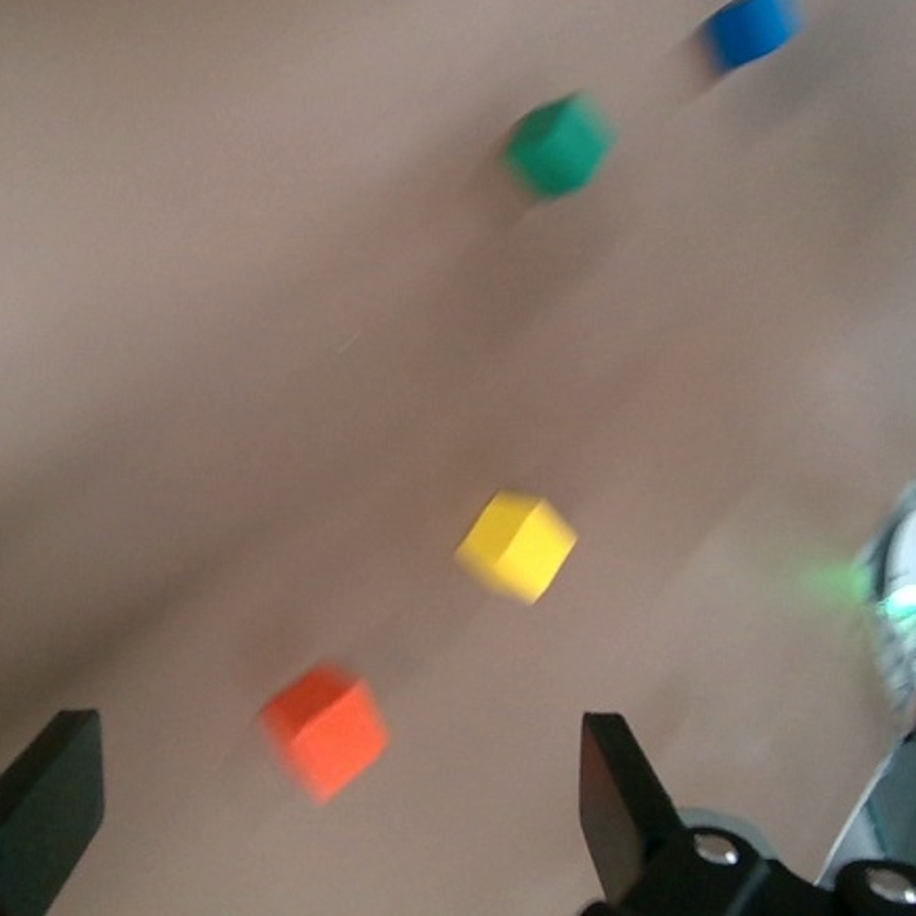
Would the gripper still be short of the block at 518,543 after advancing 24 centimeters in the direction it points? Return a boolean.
true
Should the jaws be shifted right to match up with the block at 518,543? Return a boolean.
true
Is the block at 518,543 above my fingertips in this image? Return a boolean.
true
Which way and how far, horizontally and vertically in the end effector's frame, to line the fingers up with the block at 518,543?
right 9.6 centimeters and down 6.0 centimeters
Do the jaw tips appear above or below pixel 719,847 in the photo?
above
